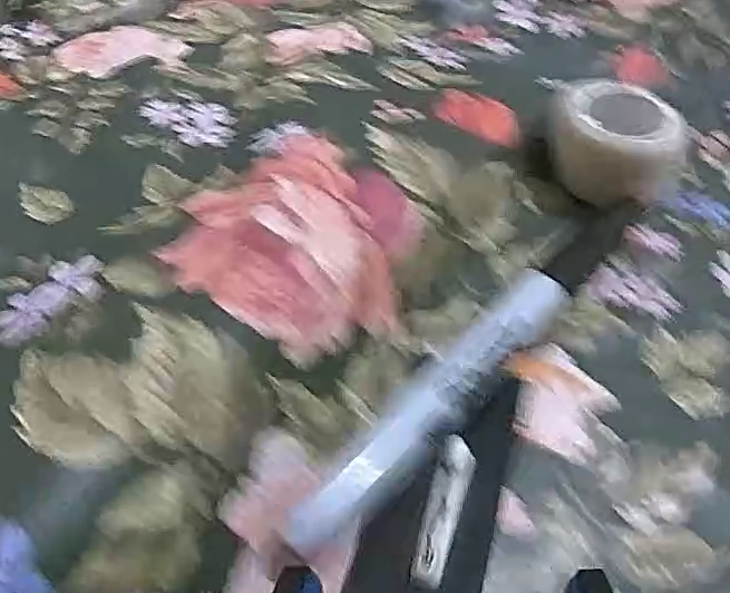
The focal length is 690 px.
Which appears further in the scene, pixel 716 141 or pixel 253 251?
pixel 716 141

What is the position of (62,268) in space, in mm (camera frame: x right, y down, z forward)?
(-70, -9, 149)

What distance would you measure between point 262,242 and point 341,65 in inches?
3.83

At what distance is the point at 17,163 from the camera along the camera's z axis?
17.4 cm

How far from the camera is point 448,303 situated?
160 millimetres

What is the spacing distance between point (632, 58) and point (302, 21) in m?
0.123

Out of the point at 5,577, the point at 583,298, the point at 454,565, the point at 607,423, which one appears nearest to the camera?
the point at 5,577

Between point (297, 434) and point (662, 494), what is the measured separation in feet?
0.259

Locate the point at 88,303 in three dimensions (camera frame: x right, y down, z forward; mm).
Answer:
(-57, 0, 134)

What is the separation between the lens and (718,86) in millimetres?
225

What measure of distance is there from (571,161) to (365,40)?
89 millimetres

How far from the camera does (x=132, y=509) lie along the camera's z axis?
103mm

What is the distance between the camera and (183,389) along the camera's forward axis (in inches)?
4.56

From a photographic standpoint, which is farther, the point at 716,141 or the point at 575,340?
the point at 716,141

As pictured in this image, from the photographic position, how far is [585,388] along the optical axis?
150 mm

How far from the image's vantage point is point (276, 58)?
218 mm

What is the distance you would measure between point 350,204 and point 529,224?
0.177 feet

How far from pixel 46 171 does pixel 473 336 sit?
0.124 metres

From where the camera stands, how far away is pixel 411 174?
166mm

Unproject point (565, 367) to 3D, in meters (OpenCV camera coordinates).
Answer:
(0.046, 0.016, 0.153)

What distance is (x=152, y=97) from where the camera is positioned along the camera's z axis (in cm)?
19.7

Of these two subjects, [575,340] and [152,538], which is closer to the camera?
[152,538]

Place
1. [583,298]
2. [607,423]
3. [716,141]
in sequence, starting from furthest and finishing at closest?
1. [716,141]
2. [583,298]
3. [607,423]
